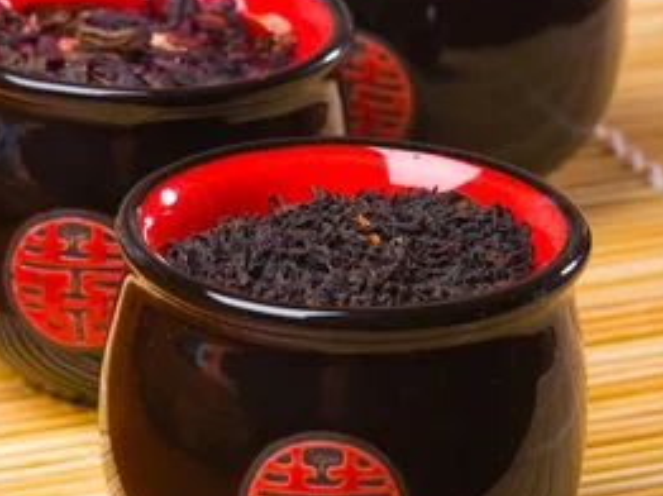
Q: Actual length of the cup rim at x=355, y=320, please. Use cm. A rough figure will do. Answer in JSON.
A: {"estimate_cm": 6}
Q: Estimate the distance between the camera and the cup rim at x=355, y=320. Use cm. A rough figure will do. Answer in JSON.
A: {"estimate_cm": 50}
